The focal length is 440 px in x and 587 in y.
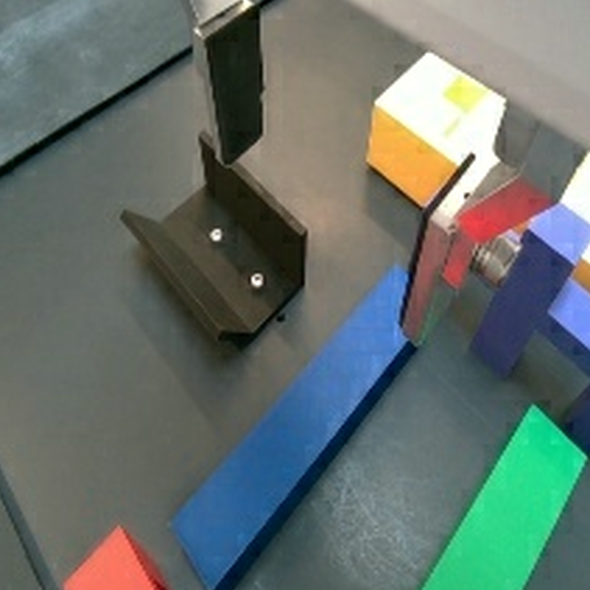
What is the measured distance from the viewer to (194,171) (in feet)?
1.362

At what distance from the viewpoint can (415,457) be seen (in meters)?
0.291

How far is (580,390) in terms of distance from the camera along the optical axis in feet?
1.027

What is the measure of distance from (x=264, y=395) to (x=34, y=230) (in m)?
0.237

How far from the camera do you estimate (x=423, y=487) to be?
0.926 feet

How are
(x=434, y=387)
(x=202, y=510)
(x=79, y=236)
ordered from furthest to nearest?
(x=79, y=236) > (x=434, y=387) > (x=202, y=510)

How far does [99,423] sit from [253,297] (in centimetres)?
12.9

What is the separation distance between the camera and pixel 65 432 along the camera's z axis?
0.299 metres

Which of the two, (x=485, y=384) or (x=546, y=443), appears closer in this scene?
(x=546, y=443)

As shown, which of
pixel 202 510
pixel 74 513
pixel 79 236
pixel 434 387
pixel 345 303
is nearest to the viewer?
pixel 202 510

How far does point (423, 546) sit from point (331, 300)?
0.150m

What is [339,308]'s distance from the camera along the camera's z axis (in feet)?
1.134

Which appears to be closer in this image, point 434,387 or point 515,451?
point 515,451

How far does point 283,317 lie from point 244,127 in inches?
7.29

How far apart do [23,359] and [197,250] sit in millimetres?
143

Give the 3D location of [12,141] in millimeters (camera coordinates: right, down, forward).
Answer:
(-266, -109, 411)

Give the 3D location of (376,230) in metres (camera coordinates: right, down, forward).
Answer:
(0.071, -0.042, 0.382)

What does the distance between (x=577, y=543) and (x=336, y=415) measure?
6.42 inches

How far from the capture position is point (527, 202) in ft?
0.319

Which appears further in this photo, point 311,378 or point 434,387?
point 434,387

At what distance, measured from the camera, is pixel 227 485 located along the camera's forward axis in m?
0.246

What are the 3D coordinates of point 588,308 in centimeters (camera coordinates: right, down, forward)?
(17.9, 0.6, 26.3)

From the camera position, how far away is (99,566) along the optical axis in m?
0.199
